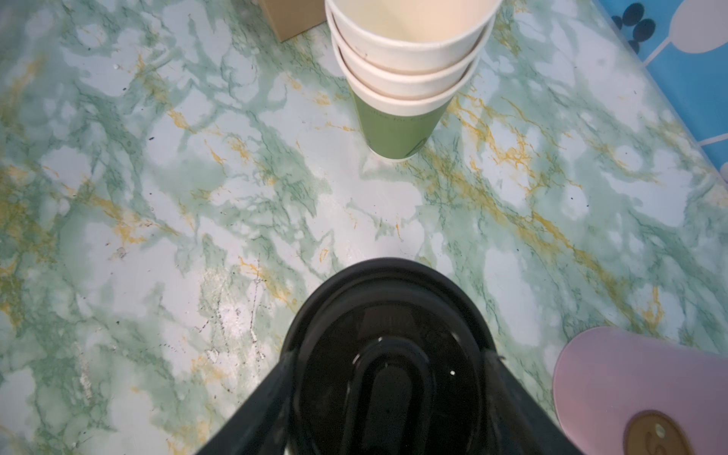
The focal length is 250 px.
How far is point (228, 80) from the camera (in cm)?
26.0
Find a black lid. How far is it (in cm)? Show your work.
Pixel: (388, 332)
Edge pixels: (297, 356), (481, 356)
Apparent size = 481 - 297 = 184 px
Actual size ~ 6.4 cm
Depth = focal length * actual size / apparent size = 250 * 6.4 / 184 = 8.7 cm
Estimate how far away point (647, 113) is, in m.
0.272
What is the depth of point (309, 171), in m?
0.246
